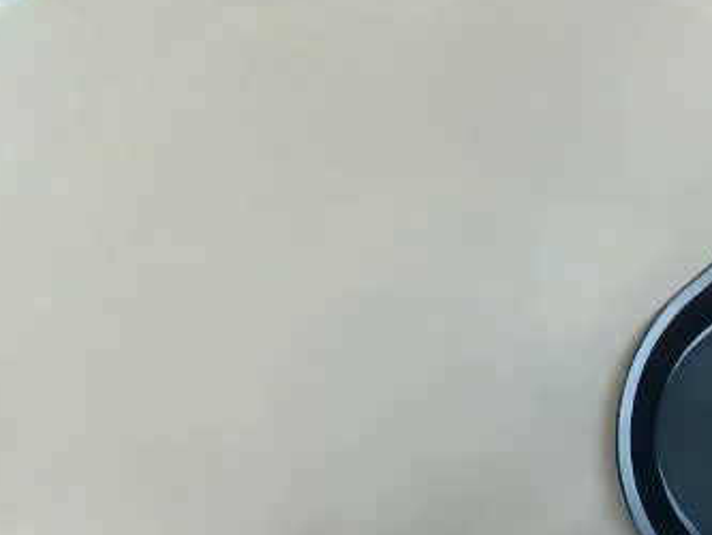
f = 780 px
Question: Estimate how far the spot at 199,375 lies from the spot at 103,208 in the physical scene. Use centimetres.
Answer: 7.8 cm.

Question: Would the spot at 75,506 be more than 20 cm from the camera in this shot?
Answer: Yes.

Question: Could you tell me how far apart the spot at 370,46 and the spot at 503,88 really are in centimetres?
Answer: 5.2 cm.

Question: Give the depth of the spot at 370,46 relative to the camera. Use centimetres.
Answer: 28.1 cm.

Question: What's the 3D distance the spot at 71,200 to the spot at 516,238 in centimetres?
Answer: 17.0 cm.

